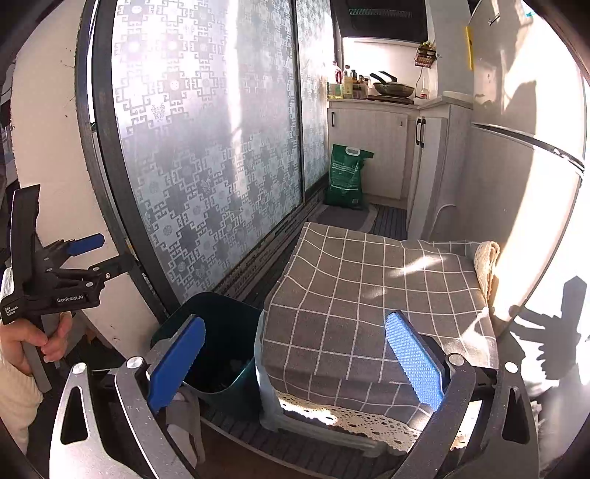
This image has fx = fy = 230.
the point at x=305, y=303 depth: 10 inches.
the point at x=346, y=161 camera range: 55 inches.
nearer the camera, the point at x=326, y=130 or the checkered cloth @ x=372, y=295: The checkered cloth @ x=372, y=295.
